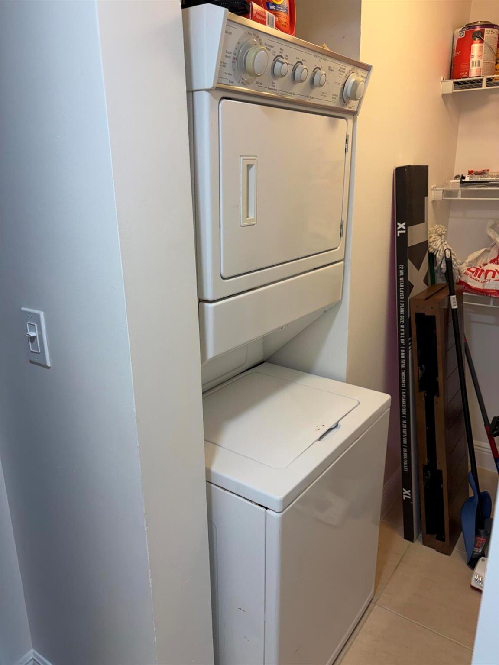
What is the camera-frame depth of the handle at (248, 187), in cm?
106.7
